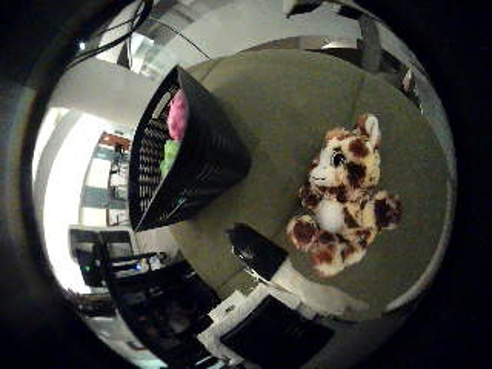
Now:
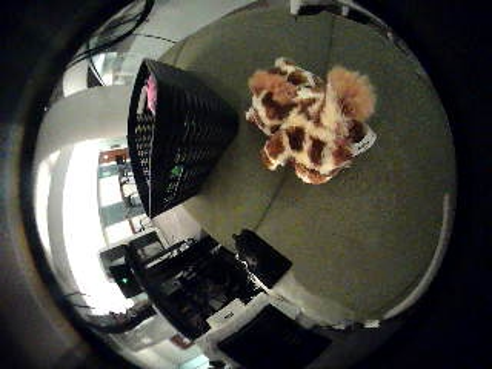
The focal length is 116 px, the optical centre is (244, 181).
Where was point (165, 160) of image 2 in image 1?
[171, 191]
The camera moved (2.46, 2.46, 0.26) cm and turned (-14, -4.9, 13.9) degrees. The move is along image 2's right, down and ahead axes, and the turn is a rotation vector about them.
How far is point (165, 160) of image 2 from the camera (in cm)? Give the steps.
Match in image 1: (171, 191)
Lens distortion: too large to triangulate
Estimated depth ≈ 11.9 cm
